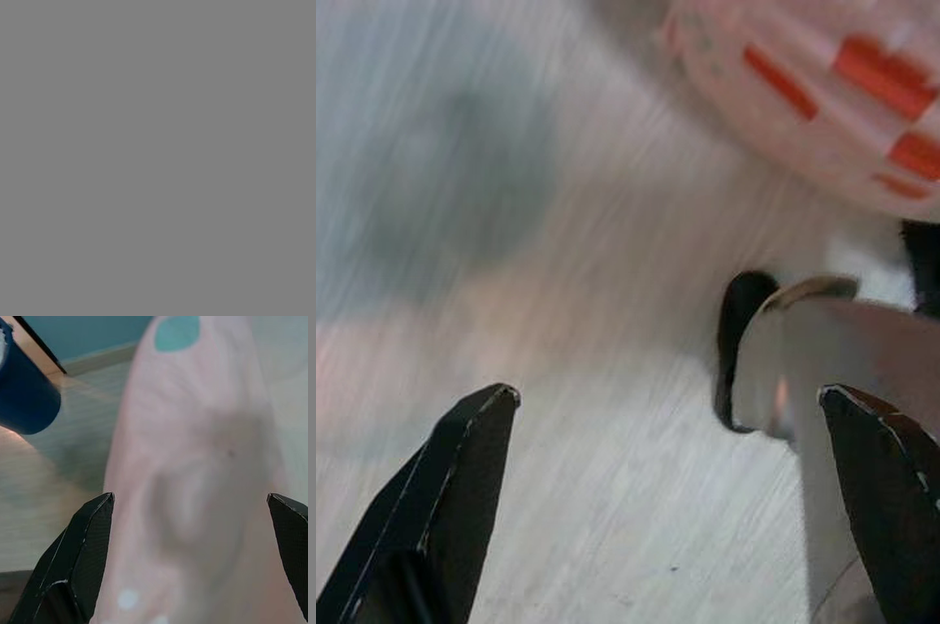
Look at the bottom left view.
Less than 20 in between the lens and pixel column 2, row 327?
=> nope
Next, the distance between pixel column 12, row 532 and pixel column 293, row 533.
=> 38.3 in
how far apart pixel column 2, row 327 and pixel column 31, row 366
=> Around 4.9 in.
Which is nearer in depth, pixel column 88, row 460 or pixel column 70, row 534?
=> The closer one is pixel column 70, row 534.
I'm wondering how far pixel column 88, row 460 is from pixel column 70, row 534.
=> Close to 33.5 in.
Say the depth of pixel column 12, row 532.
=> Depth: 35.0 in.
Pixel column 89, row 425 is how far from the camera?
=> About 37.9 in from the camera.
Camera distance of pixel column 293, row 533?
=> It's 3.4 in away.
